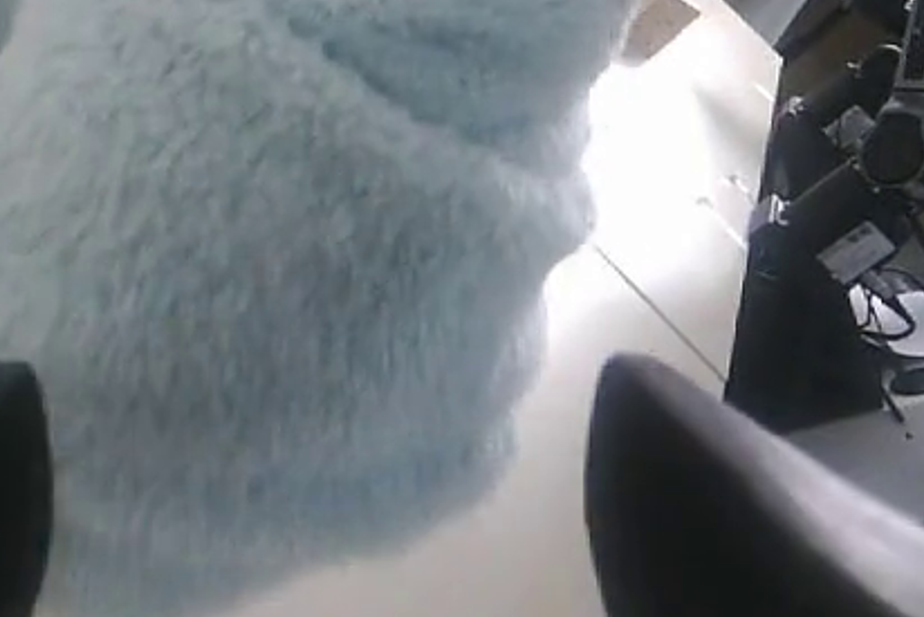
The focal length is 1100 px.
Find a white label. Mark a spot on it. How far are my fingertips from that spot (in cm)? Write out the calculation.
Where the fingertips would meet: pixel (333, 488), depth: about 12.0 cm
White label: pixel (864, 250), depth: about 107.6 cm
Ahead = object depth - fingertip depth = 107.6 - 12.0 = 95.6 cm
Right of the fingertips: about 52.6 cm
Down from the fingertips: about 2.2 cm
Straight-line distance = sqrt(ahead^2 + right^2 + down^2) = sqrt(95.6^2 + 52.6^2 + 2.2^2) = 109.1 cm
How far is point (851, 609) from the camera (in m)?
0.070
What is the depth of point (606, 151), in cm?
100.8
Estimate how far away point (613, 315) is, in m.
0.776
